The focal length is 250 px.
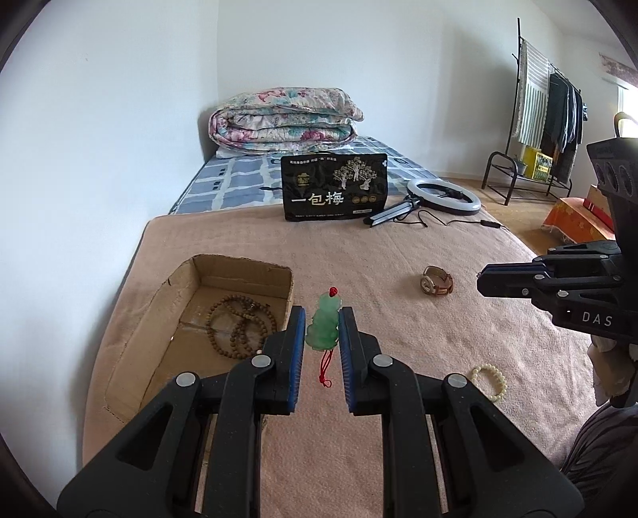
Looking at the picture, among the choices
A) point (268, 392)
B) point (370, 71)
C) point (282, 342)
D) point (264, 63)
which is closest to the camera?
point (268, 392)

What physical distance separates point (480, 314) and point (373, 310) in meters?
0.187

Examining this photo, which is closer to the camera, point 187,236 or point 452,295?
point 452,295

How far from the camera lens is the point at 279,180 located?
2.527 ft

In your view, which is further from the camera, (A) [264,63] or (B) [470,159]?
(B) [470,159]

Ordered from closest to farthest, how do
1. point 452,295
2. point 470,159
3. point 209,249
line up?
1. point 452,295
2. point 209,249
3. point 470,159

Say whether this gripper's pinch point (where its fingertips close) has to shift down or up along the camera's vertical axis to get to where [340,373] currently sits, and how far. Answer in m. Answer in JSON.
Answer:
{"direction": "down", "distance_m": 0.113}

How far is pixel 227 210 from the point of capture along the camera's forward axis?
1.887 feet

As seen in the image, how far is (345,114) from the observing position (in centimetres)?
104.5

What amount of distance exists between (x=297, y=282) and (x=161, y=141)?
0.596 meters

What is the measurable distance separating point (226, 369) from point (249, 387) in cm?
23.6

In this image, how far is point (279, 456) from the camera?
0.184 m

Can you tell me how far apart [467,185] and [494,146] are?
0.607m

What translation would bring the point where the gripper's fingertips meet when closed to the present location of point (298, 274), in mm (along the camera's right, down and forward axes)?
(-36, 5, 282)

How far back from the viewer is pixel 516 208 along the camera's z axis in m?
1.530

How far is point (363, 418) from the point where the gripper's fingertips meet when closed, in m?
0.183

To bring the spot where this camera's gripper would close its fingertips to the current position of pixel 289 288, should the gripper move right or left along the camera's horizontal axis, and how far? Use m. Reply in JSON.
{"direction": "left", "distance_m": 0.043}

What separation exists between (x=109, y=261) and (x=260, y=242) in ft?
1.037

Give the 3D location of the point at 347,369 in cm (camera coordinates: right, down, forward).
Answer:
(1.0, 4.2, 7.9)

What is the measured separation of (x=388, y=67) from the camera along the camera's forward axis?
4.356 ft

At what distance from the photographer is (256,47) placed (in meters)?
1.111

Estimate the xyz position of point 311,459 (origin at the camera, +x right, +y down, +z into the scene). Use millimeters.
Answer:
(-9, 213, 183)

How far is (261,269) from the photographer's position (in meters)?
0.338

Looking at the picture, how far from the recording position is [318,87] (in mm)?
1356

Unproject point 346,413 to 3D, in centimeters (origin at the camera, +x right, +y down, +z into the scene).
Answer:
(2.9, 18.0, 22.8)

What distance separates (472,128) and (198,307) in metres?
2.371

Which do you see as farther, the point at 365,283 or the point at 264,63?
the point at 264,63
